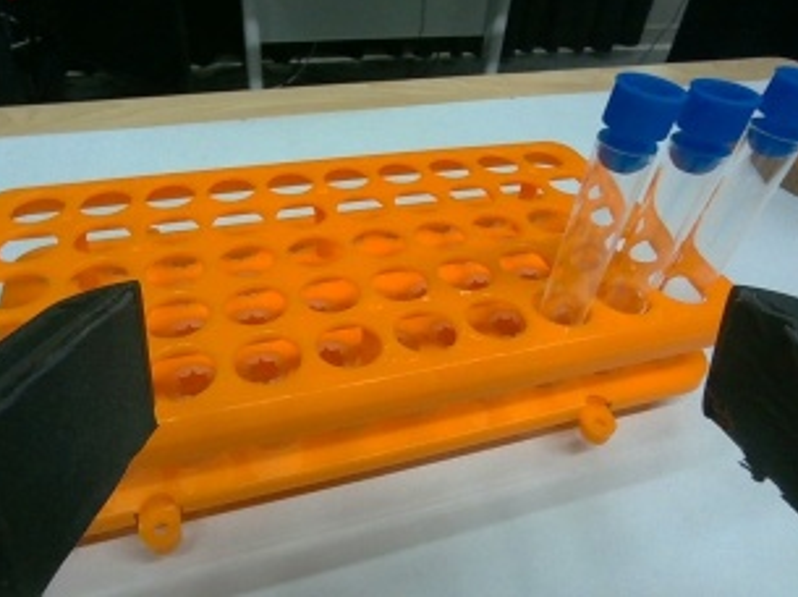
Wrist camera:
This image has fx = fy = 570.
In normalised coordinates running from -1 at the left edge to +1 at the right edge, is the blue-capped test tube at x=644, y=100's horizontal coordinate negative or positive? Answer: Positive.
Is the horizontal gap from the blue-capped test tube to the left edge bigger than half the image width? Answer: Yes.
